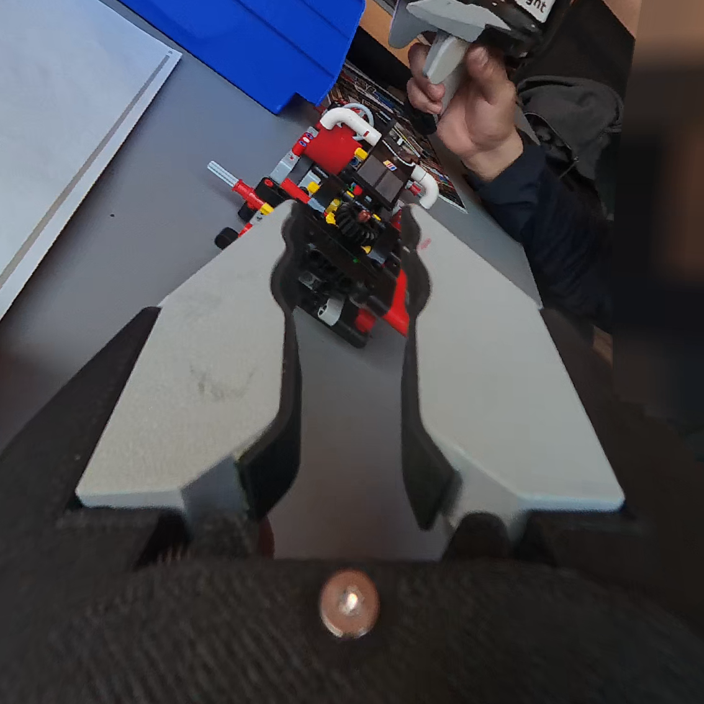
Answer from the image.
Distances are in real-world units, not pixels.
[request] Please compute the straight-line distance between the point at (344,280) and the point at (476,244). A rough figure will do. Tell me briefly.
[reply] About 27 cm.
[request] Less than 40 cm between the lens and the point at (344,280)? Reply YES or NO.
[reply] YES.
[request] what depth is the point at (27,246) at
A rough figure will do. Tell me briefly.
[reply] Roughly 16 cm from the viewpoint.
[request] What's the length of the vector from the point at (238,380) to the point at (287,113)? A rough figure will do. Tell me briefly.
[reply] Somewhere around 33 cm.
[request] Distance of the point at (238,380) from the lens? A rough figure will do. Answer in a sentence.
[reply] Its depth is about 8 cm.
